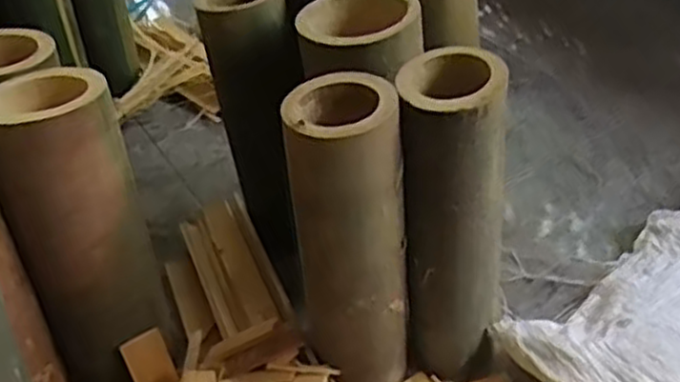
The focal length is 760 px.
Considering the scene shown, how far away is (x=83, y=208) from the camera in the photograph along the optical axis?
22.08 inches

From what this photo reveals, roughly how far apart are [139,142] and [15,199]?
0.439m

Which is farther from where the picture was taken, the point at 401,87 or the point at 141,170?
the point at 141,170

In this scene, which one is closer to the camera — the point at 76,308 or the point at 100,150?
the point at 100,150

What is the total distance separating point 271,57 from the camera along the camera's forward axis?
68.6 centimetres

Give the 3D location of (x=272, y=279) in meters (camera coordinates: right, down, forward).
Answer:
(-0.065, 0.085, 0.732)

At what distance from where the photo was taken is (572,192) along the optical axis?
843 millimetres

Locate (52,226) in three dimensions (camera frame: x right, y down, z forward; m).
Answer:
(-0.209, 0.026, 0.558)

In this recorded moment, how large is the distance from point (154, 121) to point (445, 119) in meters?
0.619

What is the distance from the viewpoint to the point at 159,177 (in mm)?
936

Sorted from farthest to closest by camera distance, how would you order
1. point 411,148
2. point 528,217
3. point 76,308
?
point 528,217
point 76,308
point 411,148

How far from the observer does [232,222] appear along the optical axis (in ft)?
2.691

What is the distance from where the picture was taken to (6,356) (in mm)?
515

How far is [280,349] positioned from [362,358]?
0.260 feet

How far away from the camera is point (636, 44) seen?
1.011m

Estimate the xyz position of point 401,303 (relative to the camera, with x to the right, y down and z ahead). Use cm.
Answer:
(4.8, 8.9, 60.4)

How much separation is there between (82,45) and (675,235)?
725mm

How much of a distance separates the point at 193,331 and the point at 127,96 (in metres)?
0.415

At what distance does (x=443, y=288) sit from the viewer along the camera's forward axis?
0.605 metres

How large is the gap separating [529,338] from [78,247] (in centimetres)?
36.5

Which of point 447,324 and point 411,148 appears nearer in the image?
point 411,148

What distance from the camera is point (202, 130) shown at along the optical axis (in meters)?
1.003

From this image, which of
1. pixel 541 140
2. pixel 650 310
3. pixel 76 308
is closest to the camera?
pixel 76 308
